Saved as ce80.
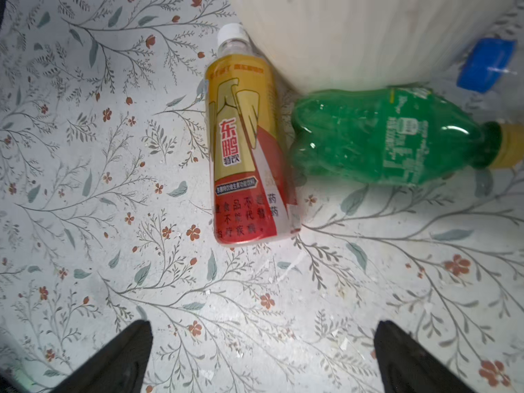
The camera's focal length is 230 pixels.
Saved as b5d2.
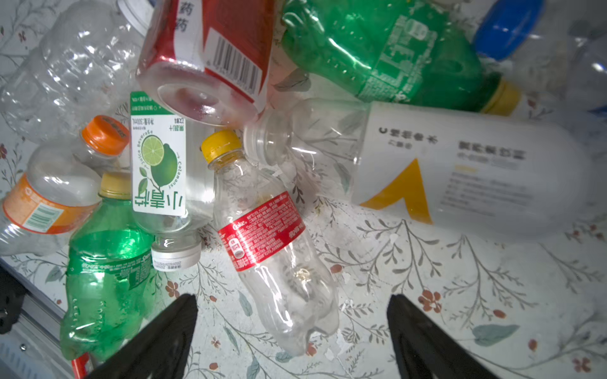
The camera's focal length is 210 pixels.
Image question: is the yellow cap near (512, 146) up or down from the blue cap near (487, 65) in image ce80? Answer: down
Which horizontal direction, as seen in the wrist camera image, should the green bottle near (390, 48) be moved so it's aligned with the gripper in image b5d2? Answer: left
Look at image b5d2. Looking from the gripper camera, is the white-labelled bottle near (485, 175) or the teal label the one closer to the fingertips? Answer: the white-labelled bottle
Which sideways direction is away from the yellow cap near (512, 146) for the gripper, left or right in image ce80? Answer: left
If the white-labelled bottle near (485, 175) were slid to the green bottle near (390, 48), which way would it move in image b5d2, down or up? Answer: up
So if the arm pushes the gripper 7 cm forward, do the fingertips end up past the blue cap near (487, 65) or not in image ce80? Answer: nope
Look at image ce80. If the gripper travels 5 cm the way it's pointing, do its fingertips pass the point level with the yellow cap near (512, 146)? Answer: nope
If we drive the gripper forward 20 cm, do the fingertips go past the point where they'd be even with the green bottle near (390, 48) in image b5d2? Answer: yep
